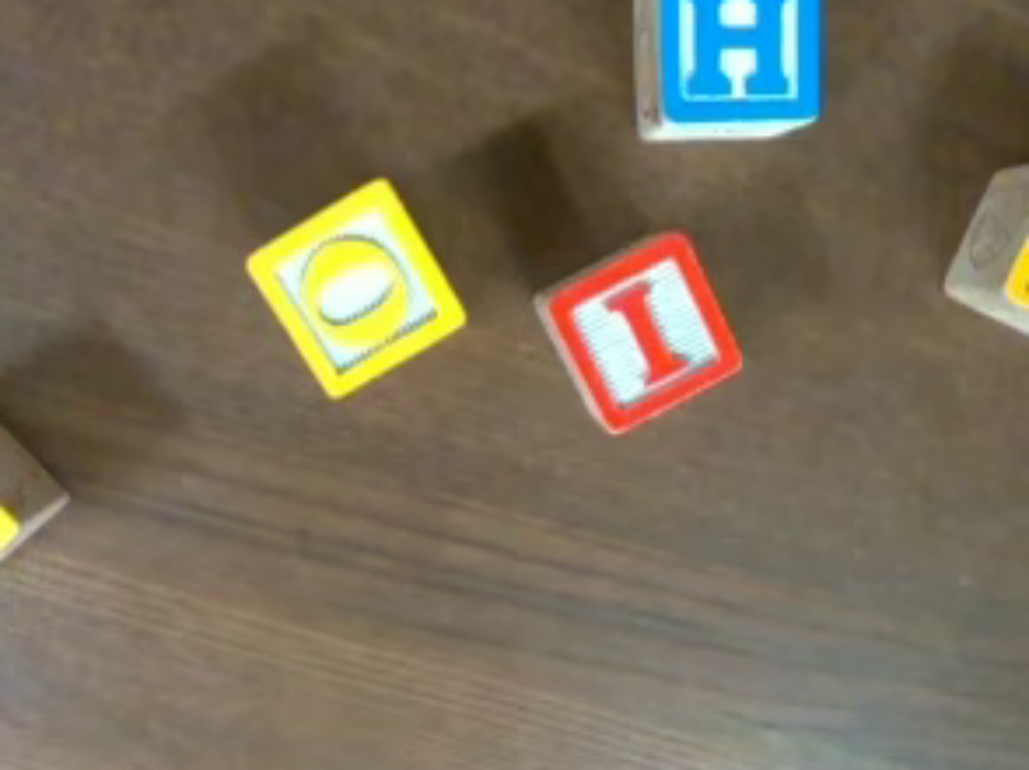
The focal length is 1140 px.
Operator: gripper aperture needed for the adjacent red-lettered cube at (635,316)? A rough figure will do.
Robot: 3 cm
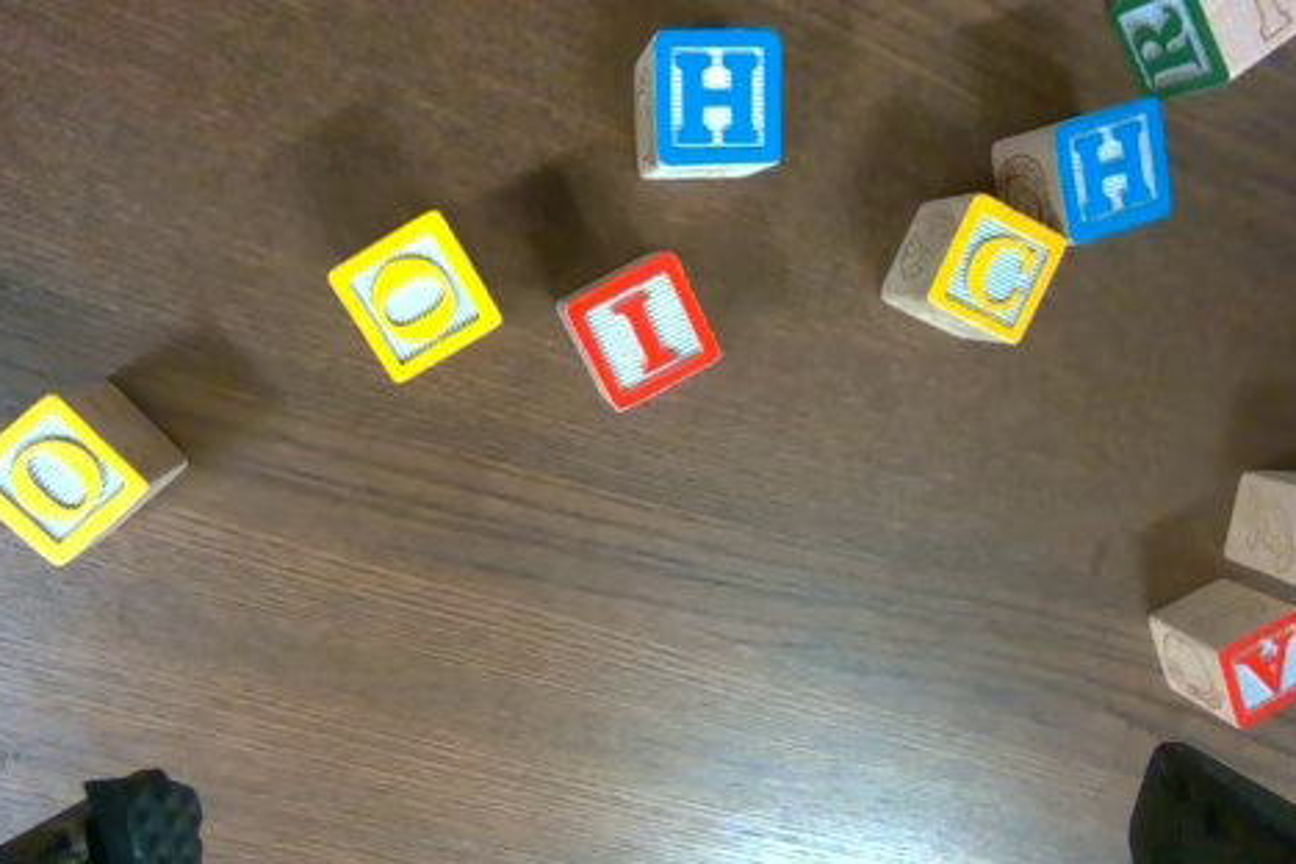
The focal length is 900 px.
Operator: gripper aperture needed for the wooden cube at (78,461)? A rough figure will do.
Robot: 4 cm
